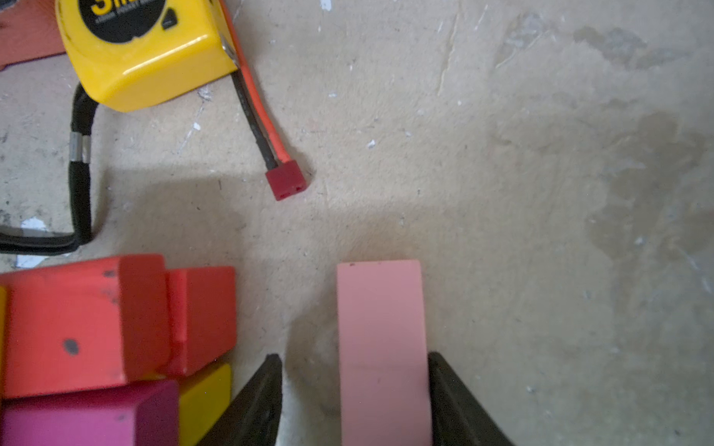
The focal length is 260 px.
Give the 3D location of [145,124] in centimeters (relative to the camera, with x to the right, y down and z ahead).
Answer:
(-9.6, -4.2, 11.6)

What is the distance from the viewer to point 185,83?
10.5 cm

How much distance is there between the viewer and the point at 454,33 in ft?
0.371

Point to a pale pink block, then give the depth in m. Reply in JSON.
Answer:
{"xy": [382, 343], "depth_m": 0.085}

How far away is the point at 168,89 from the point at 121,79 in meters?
0.015

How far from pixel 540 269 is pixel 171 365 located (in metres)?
0.129

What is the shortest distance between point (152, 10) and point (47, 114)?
8.1 centimetres

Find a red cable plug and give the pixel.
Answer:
(284, 185)

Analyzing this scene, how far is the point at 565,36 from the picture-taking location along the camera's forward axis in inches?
4.35

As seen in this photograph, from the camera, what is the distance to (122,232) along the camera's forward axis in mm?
111

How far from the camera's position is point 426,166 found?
108 mm

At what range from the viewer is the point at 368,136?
11.0 centimetres

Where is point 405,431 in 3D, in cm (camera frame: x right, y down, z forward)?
(1.5, 6.0, 8.0)

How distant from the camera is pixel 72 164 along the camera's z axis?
10.3 cm

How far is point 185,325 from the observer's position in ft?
0.249

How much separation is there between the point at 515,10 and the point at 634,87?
0.184 feet

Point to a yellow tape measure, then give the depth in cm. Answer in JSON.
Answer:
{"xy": [143, 45], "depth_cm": 9.2}
